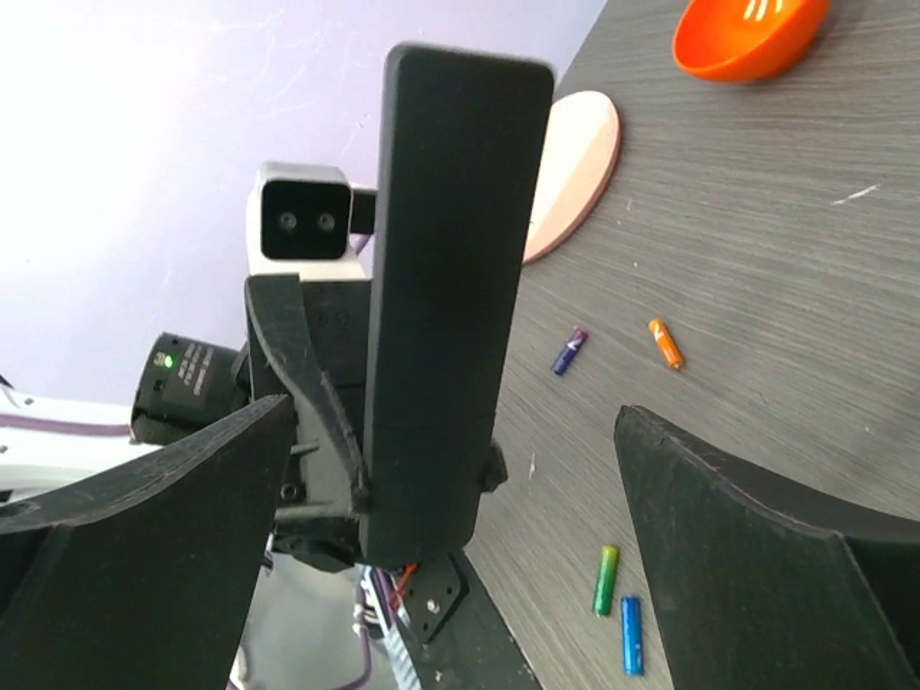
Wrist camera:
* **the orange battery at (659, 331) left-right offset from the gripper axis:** Right 14 centimeters.
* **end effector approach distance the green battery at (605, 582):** 3 centimeters.
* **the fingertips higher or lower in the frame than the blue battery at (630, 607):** Higher.
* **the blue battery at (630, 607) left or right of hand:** Right.
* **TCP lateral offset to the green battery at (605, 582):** Right 10 centimeters.
